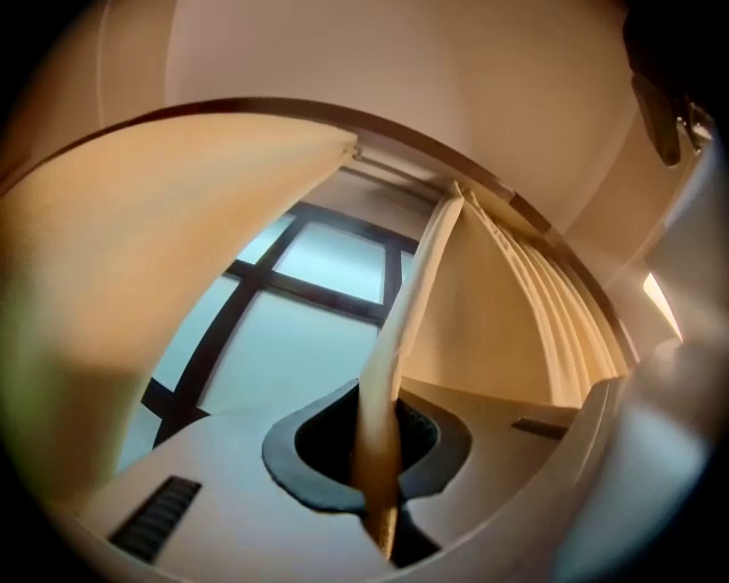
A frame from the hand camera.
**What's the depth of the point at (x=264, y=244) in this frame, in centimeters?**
Measured from the camera, the point at (x=264, y=244) is 36.1 cm away.

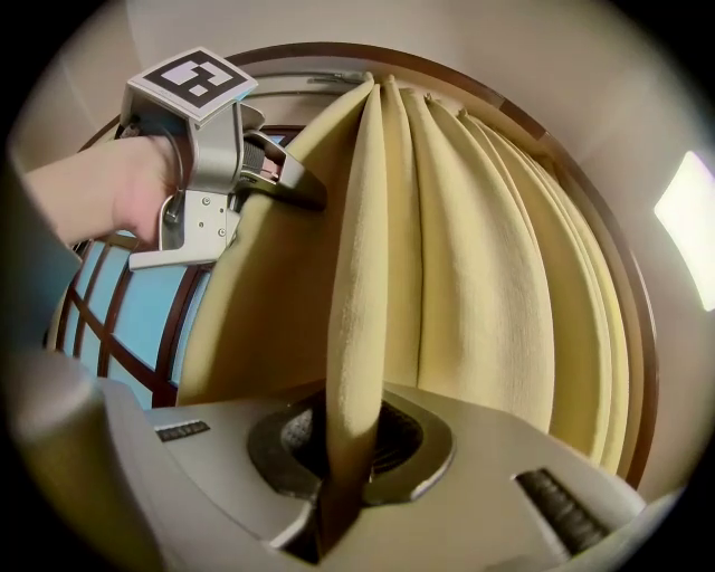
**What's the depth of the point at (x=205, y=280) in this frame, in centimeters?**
Measured from the camera, the point at (x=205, y=280) is 24.5 cm away.

